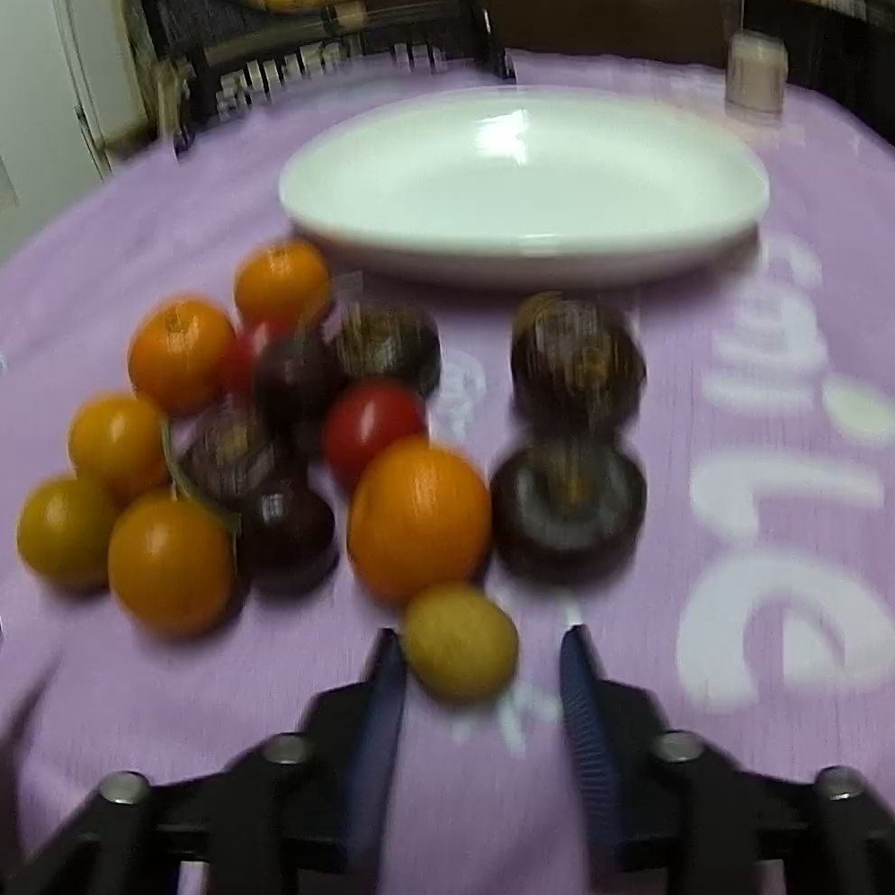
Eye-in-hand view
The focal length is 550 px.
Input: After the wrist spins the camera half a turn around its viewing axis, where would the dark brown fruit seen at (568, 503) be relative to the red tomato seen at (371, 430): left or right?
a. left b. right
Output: a
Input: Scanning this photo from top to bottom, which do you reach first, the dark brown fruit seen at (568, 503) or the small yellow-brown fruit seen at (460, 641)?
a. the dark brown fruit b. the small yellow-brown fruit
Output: a
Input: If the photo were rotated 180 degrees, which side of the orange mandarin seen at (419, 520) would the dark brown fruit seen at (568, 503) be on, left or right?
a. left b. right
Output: a
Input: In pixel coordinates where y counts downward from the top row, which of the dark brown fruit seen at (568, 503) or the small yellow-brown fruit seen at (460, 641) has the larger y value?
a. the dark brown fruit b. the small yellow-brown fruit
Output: b
